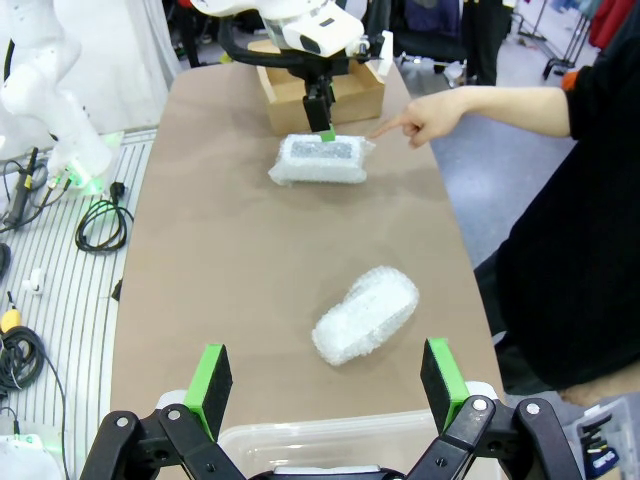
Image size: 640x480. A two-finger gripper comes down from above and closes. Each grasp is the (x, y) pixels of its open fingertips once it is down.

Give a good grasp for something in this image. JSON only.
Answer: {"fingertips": [[340, 298], [390, 340]]}

